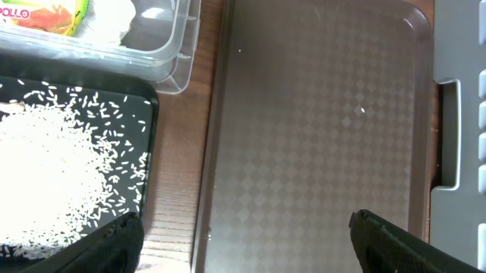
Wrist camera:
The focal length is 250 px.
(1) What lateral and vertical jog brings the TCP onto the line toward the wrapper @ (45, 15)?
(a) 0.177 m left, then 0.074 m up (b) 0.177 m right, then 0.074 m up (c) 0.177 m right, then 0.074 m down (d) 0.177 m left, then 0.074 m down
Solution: a
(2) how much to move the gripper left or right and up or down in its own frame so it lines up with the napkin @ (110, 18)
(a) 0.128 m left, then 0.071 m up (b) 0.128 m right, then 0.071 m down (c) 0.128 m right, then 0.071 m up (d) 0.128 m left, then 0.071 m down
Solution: a
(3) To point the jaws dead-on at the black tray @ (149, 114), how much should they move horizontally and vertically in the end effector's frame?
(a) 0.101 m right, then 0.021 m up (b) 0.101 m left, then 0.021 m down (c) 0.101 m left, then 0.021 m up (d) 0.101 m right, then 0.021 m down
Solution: b
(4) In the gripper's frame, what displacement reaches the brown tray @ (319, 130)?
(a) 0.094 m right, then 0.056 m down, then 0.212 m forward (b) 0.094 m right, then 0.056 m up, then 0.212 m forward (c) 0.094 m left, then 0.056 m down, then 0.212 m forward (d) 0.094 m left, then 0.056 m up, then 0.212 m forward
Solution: a
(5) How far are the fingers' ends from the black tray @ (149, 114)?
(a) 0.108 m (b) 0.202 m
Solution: b
